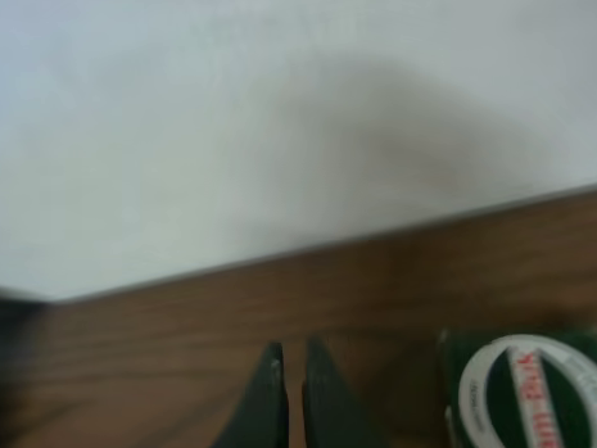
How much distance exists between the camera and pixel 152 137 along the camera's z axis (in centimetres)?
17.6

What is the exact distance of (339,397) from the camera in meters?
0.069

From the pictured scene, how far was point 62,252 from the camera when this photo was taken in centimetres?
22.7

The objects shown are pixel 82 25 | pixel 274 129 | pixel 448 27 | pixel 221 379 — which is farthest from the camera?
pixel 221 379

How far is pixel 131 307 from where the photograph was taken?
0.840 ft

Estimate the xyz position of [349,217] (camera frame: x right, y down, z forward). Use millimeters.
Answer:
(29, -4, 241)

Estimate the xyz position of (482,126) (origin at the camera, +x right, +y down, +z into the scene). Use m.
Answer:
(0.087, -0.046, 0.201)

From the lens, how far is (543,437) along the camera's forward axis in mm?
163

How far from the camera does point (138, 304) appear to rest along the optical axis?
257mm

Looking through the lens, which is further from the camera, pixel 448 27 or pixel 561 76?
pixel 561 76

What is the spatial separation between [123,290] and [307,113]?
170mm

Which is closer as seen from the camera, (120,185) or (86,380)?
(120,185)

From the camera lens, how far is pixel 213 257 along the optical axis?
0.253 metres

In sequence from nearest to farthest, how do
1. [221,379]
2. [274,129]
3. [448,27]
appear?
[448,27] → [274,129] → [221,379]

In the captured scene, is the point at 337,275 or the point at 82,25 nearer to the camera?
the point at 82,25

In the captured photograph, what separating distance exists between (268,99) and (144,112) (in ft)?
0.166

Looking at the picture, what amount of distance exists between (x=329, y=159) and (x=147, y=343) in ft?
0.491

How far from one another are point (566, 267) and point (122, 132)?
228mm

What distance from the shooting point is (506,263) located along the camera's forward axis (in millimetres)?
229

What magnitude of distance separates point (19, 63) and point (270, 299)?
0.164 m

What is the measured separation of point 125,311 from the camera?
25.6 cm

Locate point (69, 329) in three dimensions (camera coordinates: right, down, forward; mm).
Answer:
(-144, 66, 255)
